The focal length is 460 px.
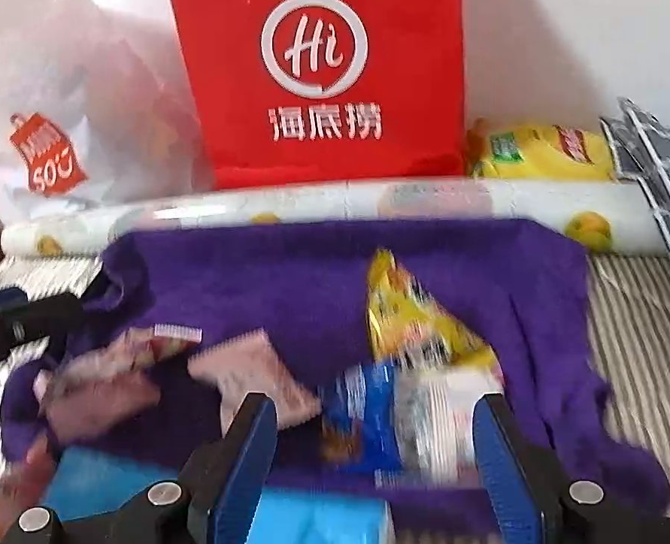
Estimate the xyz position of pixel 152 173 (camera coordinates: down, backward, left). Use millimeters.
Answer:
(-93, -408, 173)

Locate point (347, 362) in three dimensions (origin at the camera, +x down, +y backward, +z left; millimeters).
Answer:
(54, -272, -7)

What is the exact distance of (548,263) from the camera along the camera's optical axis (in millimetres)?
280

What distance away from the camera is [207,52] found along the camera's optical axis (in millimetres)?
342

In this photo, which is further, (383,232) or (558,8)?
(558,8)

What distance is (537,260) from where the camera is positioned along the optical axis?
0.938 feet

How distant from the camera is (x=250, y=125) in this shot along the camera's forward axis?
38.0 centimetres

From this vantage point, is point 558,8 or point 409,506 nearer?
point 409,506

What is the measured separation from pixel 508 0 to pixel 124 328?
0.449 metres

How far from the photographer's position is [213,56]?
1.125 ft

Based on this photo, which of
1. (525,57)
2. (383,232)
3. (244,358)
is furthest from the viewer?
(525,57)

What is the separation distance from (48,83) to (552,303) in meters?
0.431

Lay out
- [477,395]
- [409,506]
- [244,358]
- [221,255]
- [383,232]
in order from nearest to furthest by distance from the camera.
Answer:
1. [409,506]
2. [477,395]
3. [244,358]
4. [383,232]
5. [221,255]

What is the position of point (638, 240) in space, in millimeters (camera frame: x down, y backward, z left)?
(-26, -304, -234)

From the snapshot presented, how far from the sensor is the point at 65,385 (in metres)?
0.219

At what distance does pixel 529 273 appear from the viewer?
0.936 ft

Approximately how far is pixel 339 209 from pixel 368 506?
0.232 m

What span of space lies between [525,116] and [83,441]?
480mm

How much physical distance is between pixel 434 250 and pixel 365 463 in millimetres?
175

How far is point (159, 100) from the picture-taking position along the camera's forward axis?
0.406 metres

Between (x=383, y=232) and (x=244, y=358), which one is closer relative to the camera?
(x=244, y=358)

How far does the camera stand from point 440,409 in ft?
0.697

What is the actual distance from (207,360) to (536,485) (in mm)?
226
